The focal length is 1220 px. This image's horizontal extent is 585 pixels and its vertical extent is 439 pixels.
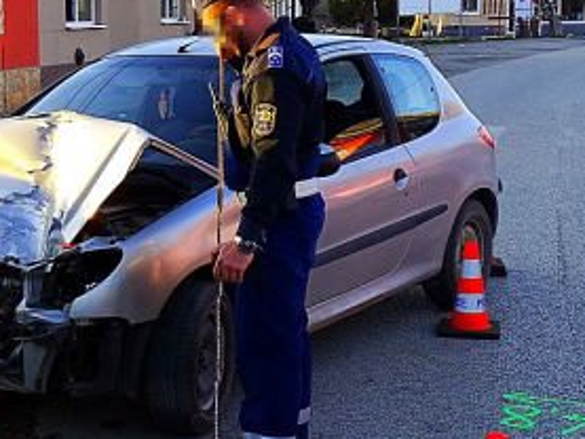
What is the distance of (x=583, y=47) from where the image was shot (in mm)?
46612

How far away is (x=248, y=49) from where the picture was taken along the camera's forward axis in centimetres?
459

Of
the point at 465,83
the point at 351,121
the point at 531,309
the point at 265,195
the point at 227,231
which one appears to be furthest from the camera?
the point at 465,83

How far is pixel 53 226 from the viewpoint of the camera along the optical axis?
4845 mm

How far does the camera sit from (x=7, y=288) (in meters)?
5.02

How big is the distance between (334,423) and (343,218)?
1029 millimetres

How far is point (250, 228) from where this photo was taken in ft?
14.4

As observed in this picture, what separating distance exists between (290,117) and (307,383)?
3.46ft

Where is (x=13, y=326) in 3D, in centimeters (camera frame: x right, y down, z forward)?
(-112, 43, 483)

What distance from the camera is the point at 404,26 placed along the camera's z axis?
59.6 m

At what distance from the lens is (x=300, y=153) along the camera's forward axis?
470 centimetres

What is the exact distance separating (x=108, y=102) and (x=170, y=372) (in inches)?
68.6

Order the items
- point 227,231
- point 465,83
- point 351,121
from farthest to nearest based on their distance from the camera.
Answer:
point 465,83, point 351,121, point 227,231

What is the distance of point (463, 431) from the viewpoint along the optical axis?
535cm

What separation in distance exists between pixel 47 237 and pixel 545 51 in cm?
4008

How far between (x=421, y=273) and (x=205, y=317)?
209cm

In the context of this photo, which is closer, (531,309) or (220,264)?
(220,264)

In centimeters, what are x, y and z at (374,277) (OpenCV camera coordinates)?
(41, 30, 637)

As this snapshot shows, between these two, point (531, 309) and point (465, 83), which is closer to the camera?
point (531, 309)

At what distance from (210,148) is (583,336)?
8.09 feet

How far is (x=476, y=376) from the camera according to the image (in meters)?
6.15

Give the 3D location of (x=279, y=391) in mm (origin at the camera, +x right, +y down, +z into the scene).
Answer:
(-50, 631, 4525)
